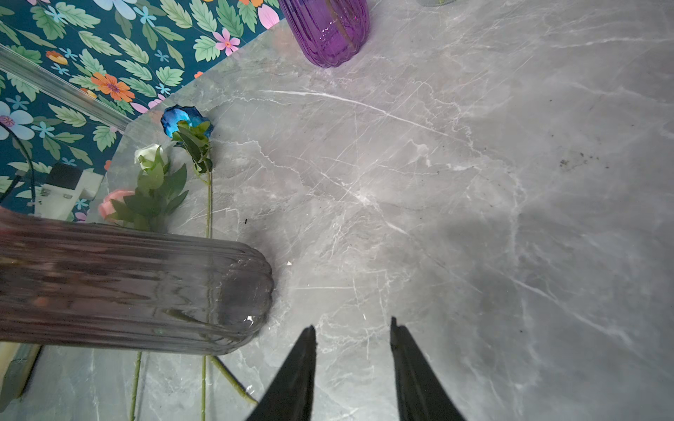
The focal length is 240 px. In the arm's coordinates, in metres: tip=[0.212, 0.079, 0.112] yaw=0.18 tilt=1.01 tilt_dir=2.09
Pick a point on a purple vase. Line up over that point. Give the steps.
Purple vase: at (328, 24)
Spot straight below the gripper: (415, 332)
Offset right in the picture ≈ -0.057 m
Offset up in the picture ≈ 0.335 m
Picture right, in the arm's axes = (cos(yaw), sin(yaw)) = (cos(0.18), sin(0.18)) = (0.984, 0.179)
Picture up, in the arm's axes = (-sin(yaw), cos(yaw)) = (-0.179, 0.984)
Move = offset right × picture right + offset up × picture up = -0.057 × (0.984, 0.179) + 0.335 × (-0.179, 0.984) = (-0.116, 0.319) m
New position = tip + move = (0.212, 0.079) + (-0.116, 0.319) = (0.096, 0.398) m
Distance to move = √((-0.116)² + 0.319²) = 0.339 m
Lined up to begin with (within 0.02 m)? 0.339 ≥ 0.02, so no
